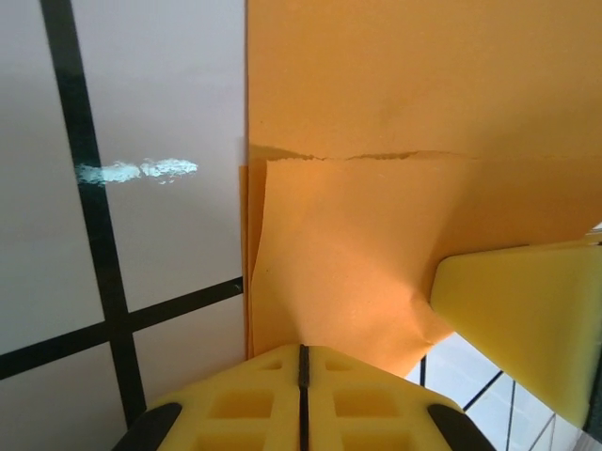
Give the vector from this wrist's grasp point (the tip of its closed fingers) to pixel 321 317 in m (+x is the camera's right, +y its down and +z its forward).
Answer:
(0.004, -0.011, 0.005)

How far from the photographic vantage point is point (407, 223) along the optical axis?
112 millimetres

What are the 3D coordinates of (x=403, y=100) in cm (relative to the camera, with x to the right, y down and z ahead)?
(2.9, -3.6, 10.3)

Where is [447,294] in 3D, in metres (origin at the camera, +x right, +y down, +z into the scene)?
(0.044, 0.020, 0.111)

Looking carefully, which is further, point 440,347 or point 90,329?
point 440,347

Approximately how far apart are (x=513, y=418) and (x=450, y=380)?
10.9cm

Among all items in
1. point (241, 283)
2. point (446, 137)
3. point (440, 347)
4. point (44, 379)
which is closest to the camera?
point (44, 379)

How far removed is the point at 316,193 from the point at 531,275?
0.166 feet

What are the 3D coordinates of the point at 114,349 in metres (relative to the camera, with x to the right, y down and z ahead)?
(-0.034, 0.022, 0.067)

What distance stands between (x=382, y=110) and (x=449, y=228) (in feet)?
0.163

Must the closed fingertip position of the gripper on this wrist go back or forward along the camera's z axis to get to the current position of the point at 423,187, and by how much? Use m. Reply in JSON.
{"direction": "forward", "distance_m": 0.020}

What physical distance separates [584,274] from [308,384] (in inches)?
2.22

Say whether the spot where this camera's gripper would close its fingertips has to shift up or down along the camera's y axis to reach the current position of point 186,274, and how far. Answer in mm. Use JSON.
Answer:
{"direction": "up", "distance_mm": 25}

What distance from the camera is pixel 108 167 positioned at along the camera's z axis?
0.201 feet

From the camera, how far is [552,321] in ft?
0.243

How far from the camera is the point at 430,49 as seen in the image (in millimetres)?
105

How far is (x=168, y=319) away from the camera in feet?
0.239

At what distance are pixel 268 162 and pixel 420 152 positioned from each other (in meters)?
0.054

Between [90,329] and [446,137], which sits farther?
[446,137]

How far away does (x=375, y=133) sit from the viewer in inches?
3.90

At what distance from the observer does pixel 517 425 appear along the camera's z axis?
23.6 cm

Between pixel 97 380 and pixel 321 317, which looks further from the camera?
pixel 321 317

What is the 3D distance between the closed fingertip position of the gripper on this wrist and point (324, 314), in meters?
0.013

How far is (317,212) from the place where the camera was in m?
0.091

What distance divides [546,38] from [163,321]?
155mm

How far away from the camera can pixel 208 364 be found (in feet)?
0.263

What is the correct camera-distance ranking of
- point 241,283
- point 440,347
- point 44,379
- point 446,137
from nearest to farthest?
1. point 44,379
2. point 241,283
3. point 446,137
4. point 440,347
